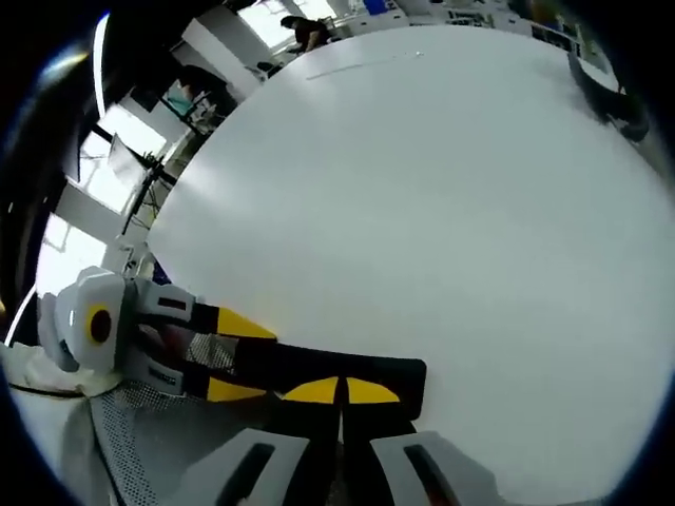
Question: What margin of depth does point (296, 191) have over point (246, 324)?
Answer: About 11.3 cm further away.

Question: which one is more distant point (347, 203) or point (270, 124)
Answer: It's point (270, 124).

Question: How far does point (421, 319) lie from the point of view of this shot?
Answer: It's roughly 13.8 cm from the lens.

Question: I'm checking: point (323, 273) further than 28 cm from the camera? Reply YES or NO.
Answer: NO

